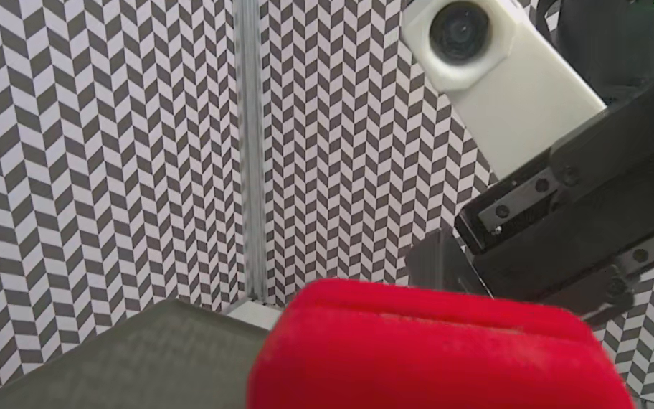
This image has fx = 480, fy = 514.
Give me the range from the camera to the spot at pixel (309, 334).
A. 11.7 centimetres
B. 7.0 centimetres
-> B
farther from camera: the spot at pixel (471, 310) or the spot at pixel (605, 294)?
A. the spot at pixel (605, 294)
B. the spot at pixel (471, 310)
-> A
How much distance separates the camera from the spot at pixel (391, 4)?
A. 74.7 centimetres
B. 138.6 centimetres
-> A
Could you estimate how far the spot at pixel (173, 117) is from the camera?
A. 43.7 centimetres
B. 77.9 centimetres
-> B
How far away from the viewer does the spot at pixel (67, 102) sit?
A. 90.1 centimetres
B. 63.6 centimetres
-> B
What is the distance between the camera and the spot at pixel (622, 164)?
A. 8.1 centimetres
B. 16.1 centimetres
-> B
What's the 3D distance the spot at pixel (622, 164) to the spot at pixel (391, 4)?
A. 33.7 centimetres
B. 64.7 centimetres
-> B
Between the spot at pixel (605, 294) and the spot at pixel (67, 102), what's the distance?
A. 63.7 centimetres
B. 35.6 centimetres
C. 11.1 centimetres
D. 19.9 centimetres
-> A
